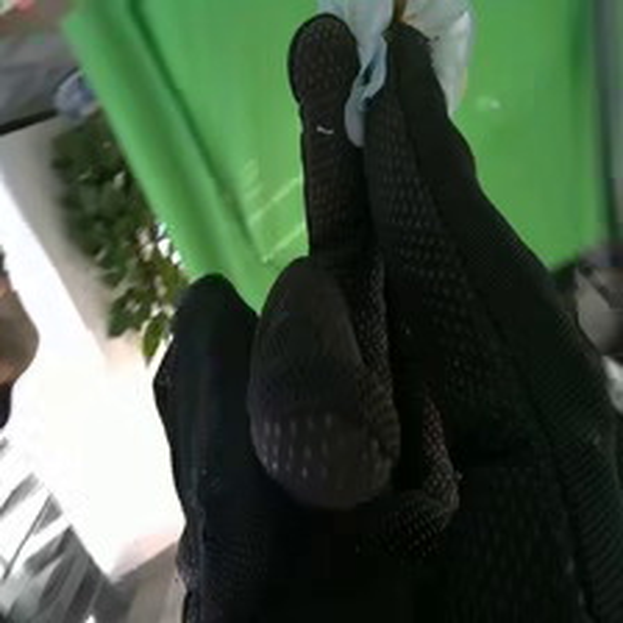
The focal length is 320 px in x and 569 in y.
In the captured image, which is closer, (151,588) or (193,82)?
(193,82)

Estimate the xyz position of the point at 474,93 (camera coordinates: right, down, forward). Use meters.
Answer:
(0.563, -0.428, 1.099)

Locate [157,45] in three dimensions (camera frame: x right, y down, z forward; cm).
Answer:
(-58.0, -54.7, 115.0)

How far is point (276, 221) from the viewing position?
1.313 m

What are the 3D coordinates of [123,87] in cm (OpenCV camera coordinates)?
(-69.9, -45.7, 114.1)

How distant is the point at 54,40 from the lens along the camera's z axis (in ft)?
6.460

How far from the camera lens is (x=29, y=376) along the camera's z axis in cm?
247.4

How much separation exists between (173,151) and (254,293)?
450 mm

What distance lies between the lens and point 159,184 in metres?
1.226

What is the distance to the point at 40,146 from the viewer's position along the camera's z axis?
7.672 ft

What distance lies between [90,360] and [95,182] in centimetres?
79.1

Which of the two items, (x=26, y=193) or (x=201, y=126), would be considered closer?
(x=201, y=126)

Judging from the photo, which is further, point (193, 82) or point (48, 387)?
point (48, 387)

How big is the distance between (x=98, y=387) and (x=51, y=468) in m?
0.673

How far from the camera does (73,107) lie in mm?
2349

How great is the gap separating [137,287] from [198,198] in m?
1.737

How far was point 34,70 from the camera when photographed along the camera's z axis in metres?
2.028

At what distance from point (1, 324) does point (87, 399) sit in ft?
2.998

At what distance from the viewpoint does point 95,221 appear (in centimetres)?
245.5

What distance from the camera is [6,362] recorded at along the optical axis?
5.656ft

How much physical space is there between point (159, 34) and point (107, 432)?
224.3cm
